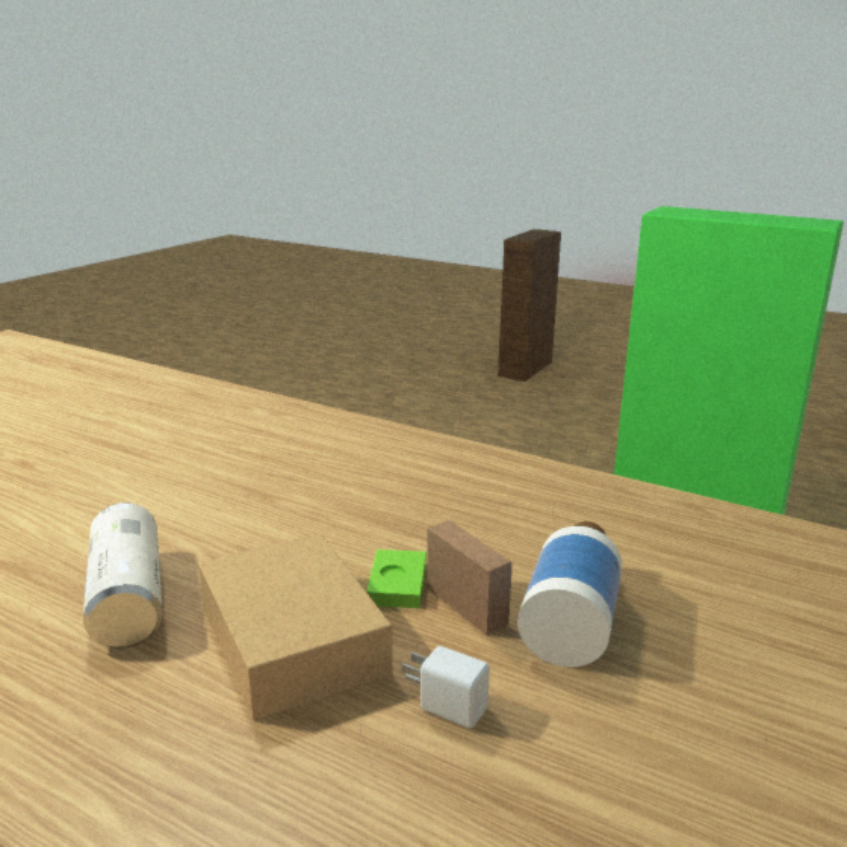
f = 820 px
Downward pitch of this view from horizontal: 23°
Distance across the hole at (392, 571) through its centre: 2 cm
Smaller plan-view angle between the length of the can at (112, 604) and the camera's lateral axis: 72°
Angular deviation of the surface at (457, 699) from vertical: 0°
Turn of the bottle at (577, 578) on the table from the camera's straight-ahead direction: 18°
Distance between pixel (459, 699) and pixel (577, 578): 12 cm
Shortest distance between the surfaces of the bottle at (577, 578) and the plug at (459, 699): 6 cm
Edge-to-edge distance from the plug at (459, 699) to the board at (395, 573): 9 cm
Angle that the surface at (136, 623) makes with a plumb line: 0°
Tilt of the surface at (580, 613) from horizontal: 90°
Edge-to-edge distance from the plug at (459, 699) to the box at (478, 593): 7 cm
